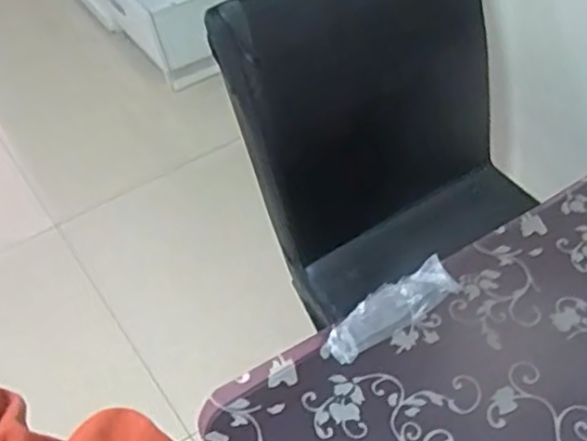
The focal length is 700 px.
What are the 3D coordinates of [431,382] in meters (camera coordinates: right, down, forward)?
(0.133, 0.156, 0.655)

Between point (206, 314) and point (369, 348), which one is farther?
point (206, 314)

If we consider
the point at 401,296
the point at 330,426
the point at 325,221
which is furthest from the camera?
the point at 325,221

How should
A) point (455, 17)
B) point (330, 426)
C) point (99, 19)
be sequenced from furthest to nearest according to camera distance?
point (99, 19)
point (455, 17)
point (330, 426)

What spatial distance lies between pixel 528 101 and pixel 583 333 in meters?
0.734

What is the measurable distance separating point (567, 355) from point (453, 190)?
1.986 ft

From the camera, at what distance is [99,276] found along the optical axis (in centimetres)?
194.9

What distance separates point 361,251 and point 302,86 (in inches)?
11.42

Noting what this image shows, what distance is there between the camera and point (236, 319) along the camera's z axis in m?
1.881

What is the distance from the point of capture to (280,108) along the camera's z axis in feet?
3.442

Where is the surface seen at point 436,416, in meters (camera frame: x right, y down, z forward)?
(0.133, 0.183, 0.631)

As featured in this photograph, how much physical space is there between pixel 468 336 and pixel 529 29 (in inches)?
30.86

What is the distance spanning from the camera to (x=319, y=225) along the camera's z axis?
1.233m

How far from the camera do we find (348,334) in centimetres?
70.0

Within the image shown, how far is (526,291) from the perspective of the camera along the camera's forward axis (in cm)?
71.0

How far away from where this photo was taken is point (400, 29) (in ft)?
3.649

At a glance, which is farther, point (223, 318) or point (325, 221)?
point (223, 318)

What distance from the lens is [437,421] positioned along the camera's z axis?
24.69 inches

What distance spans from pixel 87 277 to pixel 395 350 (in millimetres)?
1423

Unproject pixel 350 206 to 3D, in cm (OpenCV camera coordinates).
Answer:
(10.4, -2.2, 125.1)

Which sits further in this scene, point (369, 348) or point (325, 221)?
point (325, 221)

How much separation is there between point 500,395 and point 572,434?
75 mm

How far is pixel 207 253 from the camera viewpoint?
6.219 feet
